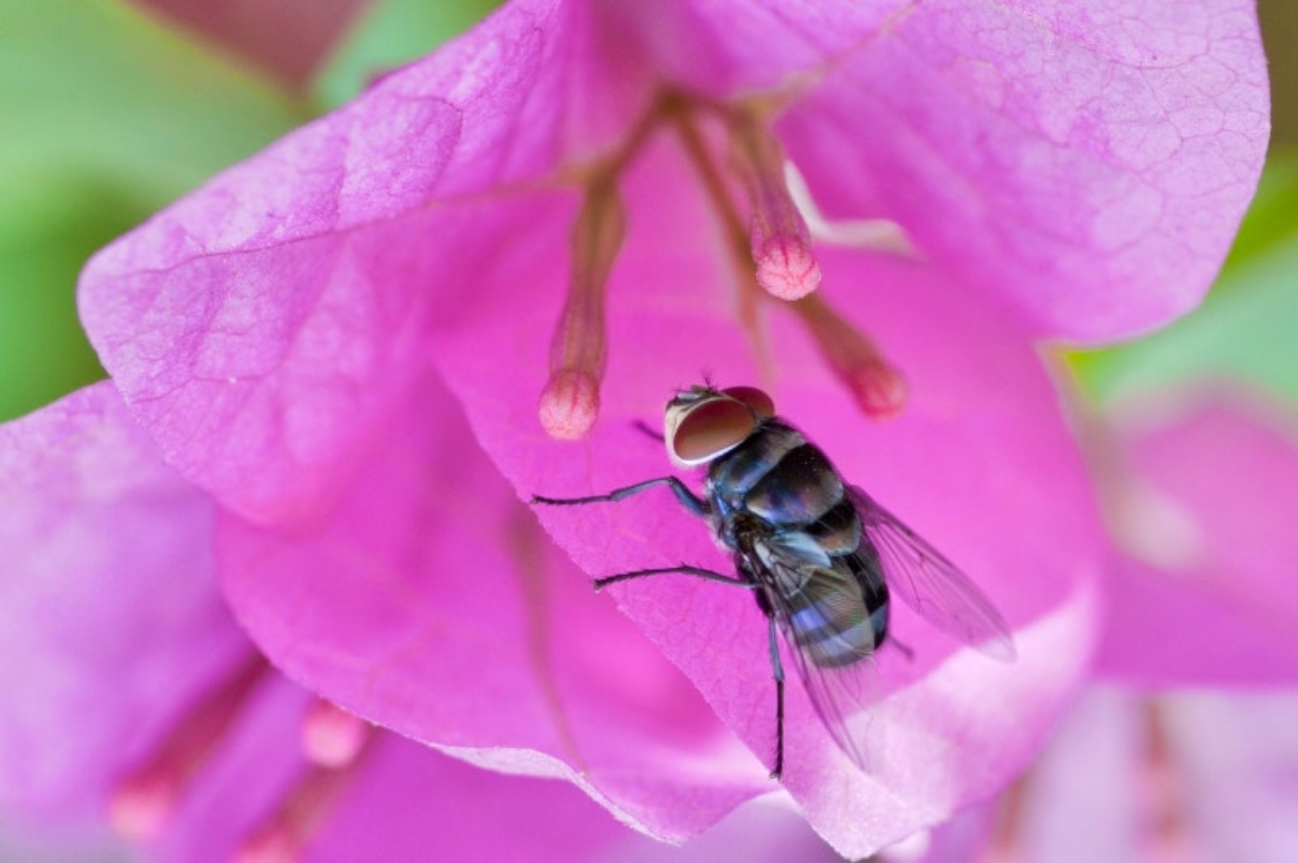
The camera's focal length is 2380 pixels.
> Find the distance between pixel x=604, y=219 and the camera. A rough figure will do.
Pixel x=604, y=219 sits about 6 centimeters away.
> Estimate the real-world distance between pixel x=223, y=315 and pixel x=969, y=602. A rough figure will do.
It's about 2 centimeters.
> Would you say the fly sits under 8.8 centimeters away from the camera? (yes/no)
yes
